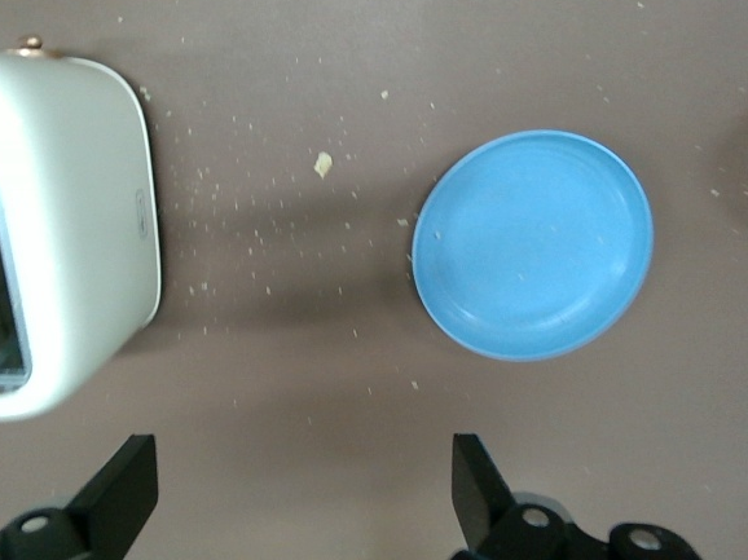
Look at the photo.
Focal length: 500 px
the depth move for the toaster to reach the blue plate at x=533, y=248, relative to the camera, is farther
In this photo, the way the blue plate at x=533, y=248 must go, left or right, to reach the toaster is left.
